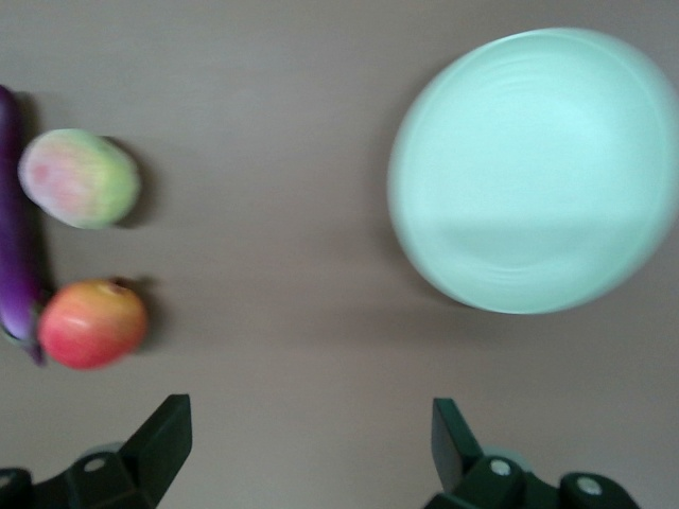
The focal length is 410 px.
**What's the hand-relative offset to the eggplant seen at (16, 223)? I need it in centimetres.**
26.7 left; 6.6 up; 19.7 forward

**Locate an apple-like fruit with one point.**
(94, 322)

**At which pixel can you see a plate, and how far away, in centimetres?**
(536, 171), 34.4 cm

